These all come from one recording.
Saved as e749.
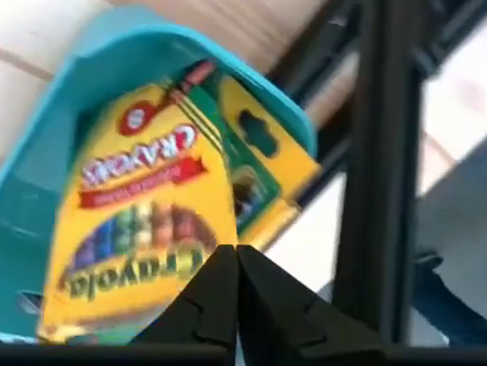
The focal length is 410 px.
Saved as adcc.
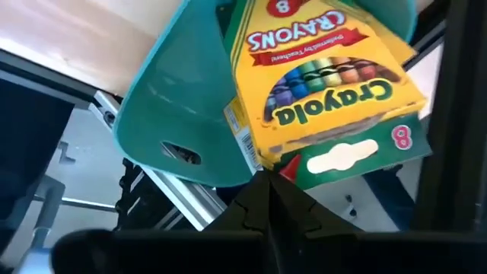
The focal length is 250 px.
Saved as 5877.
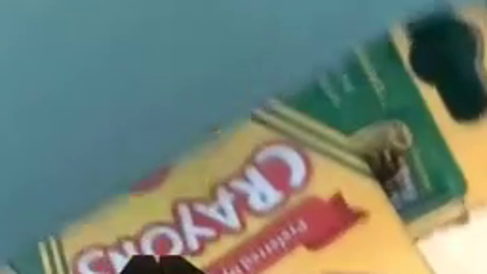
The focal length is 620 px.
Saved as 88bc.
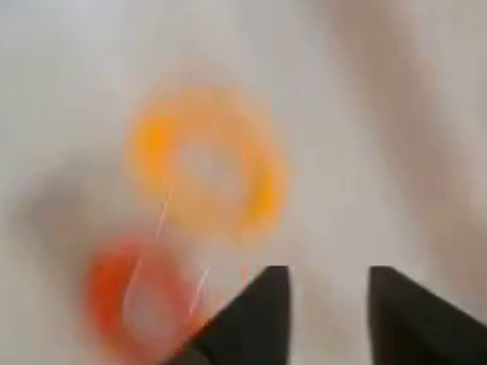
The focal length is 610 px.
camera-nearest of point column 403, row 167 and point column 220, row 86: point column 220, row 86
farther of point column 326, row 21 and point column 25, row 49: point column 326, row 21
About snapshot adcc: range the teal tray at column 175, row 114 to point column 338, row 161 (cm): 12.9
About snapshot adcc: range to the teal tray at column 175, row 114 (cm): 19.1
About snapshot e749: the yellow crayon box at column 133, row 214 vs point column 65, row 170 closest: yellow crayon box at column 133, row 214
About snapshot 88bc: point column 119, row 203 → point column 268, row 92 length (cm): 6.9
